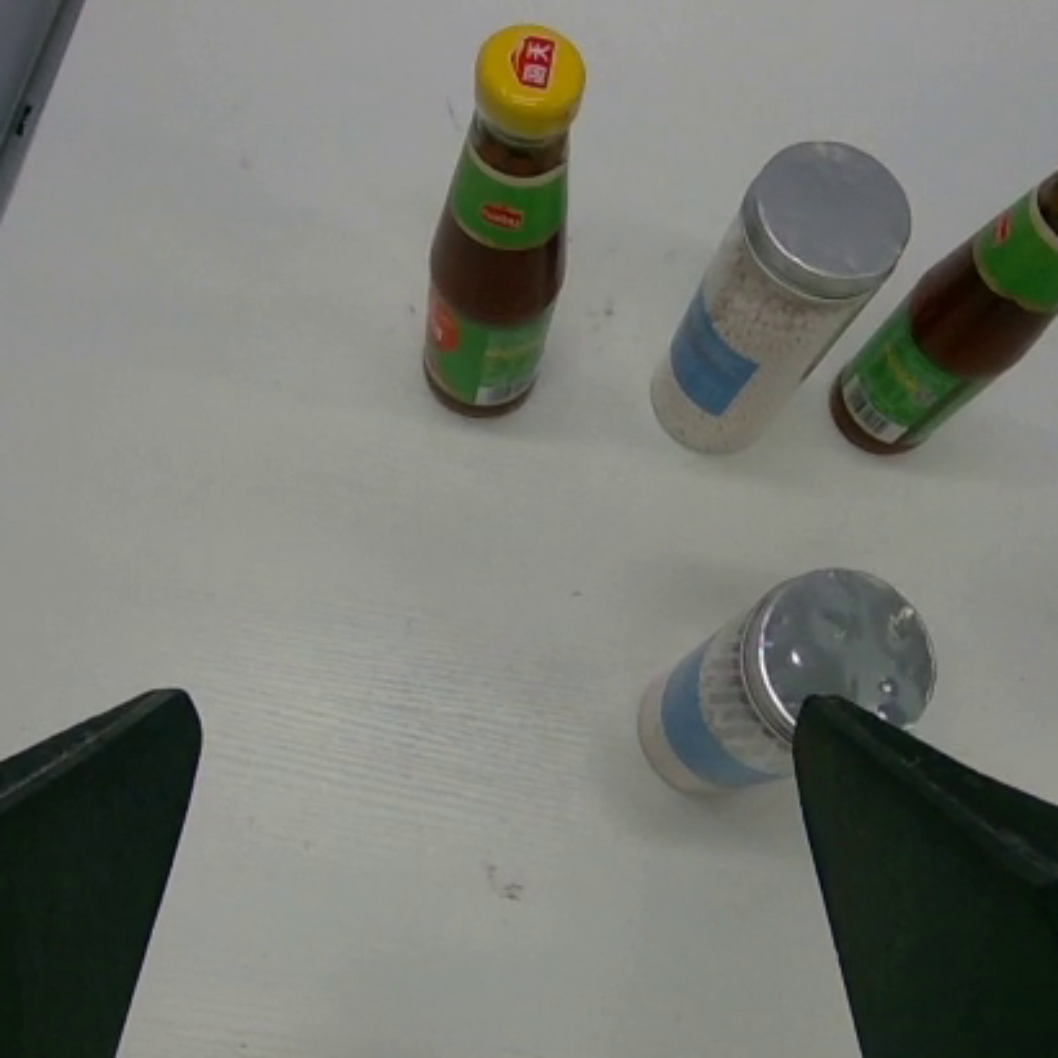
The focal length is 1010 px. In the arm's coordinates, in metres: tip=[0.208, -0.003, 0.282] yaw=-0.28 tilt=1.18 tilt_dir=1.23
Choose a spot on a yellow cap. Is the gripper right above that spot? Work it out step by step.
Yellow cap: pixel (530, 68)
Going straight down, the gripper lands at: (428, 830)
Error right in the image ≈ 0.015 m
Error up in the image ≈ 0.198 m
Image right, in the arm's axes = (cos(yaw), sin(yaw)) = (cos(-0.28), sin(-0.28)) = (0.961, -0.276)
Image up, in the arm's axes = (-sin(yaw), cos(yaw)) = (0.276, 0.961)
Move = error right · image right + error up · image up = 0.015 · (0.961, -0.276) + 0.198 · (0.276, 0.961) = (0.069, 0.186) m
Target = tip + move = (0.208, -0.003) + (0.069, 0.186) = (0.277, 0.183) m
Distance to move = √(0.069² + 0.186²) = 0.198 m
Lined up (within 0.02 m)? 0.198 ≥ 0.02, so no
